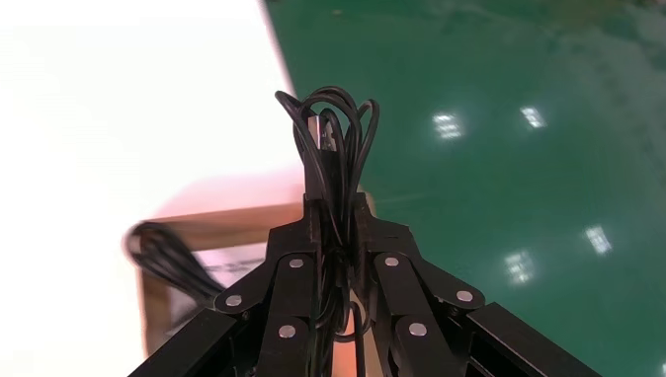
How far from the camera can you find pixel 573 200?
92.9 centimetres

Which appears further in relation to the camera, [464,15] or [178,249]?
[464,15]

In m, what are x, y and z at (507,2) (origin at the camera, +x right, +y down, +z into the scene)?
(0.466, -0.499, 1.198)

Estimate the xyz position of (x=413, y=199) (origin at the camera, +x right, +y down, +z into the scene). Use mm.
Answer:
(124, 18, 678)

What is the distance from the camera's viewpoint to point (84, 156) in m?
0.415

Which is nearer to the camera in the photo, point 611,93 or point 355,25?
point 355,25

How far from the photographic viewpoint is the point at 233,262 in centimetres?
44.8

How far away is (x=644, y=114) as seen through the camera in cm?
131.1

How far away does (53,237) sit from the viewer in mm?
372

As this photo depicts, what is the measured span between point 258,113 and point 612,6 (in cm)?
160.7

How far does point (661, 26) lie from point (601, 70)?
2.164ft

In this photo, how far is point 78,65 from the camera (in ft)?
1.478

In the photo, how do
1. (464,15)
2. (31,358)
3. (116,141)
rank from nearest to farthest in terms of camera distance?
(31,358) < (116,141) < (464,15)

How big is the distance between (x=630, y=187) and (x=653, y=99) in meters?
0.487

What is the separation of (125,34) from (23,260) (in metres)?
0.285

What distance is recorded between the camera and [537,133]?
3.174 feet

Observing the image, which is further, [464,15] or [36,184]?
[464,15]

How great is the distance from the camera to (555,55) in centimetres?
119.3

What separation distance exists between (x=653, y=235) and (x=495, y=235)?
55.6cm

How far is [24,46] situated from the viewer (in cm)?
42.8

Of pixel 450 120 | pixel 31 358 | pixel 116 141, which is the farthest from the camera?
pixel 450 120

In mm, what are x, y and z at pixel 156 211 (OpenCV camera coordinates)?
(-181, 24, 432)

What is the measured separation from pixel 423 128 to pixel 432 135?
2.0 centimetres
